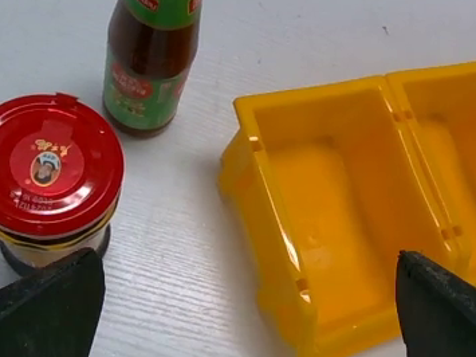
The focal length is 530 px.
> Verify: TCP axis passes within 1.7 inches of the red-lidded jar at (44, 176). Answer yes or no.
No
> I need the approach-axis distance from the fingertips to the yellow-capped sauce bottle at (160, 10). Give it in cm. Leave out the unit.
15.6
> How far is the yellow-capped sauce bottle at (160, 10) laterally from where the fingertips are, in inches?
left by 1.9
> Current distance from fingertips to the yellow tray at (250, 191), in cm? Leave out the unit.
20.2
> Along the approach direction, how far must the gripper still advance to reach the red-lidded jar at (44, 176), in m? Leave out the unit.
0.067
